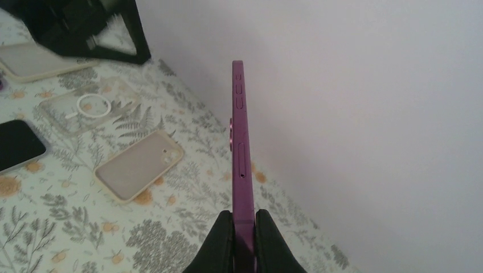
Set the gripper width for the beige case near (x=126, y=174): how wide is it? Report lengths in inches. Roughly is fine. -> 3 inches
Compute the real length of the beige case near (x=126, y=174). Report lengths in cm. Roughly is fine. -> 15 centimeters
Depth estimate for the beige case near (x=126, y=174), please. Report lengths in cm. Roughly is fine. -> 41 centimeters
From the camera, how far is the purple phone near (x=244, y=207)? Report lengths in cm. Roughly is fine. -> 9 centimeters
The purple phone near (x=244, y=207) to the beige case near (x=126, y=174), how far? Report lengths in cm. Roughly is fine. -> 38 centimeters
